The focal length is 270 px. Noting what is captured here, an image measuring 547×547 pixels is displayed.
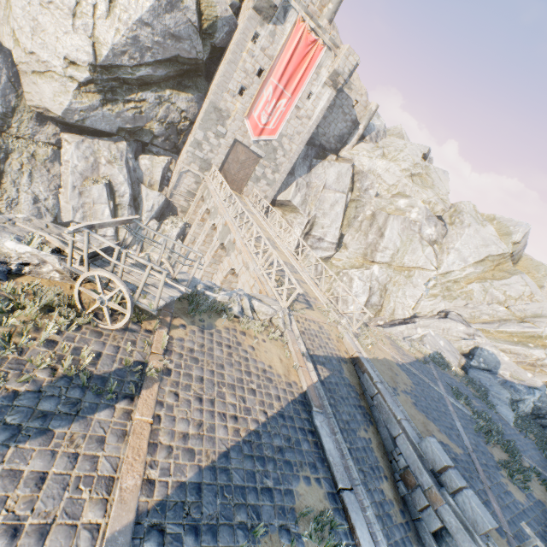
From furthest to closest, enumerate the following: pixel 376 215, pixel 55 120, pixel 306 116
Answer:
pixel 376 215
pixel 306 116
pixel 55 120

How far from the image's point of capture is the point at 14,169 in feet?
57.8

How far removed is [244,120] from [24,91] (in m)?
14.8

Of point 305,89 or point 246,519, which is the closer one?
point 246,519

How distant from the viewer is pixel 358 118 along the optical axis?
2914 cm

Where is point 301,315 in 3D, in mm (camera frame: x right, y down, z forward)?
(1125, 1714, 11078)

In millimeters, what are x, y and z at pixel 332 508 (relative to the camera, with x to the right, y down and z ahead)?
(1091, 4325, 5023)

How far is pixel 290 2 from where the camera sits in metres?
19.5

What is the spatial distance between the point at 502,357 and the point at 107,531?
80.4ft

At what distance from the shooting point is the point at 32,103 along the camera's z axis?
18000 mm

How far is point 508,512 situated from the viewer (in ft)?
26.2

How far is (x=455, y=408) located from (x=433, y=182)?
2720 cm

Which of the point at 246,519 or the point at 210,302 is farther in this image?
the point at 210,302

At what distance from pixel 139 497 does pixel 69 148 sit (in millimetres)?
23077

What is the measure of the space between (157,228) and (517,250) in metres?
34.8

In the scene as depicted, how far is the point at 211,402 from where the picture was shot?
545cm

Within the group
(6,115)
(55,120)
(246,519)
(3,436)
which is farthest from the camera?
(55,120)

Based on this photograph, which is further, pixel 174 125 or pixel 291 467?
pixel 174 125

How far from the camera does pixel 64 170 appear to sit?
757 inches

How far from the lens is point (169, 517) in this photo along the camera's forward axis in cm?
363

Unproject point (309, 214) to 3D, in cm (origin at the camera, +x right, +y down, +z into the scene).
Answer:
(382, -615, 2873)

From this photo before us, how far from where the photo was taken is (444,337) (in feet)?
70.4

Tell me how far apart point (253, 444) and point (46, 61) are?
972 inches
